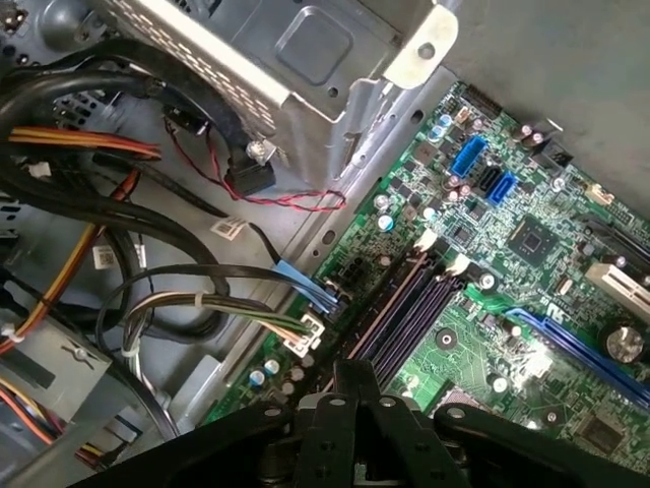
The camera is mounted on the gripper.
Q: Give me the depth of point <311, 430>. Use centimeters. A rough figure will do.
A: 10 cm
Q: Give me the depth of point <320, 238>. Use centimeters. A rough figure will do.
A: 23 cm
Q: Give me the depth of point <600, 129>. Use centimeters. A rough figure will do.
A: 19 cm
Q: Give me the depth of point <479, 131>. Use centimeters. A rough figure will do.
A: 22 cm
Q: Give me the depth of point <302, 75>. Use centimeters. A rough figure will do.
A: 23 cm
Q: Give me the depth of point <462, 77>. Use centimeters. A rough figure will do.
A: 22 cm
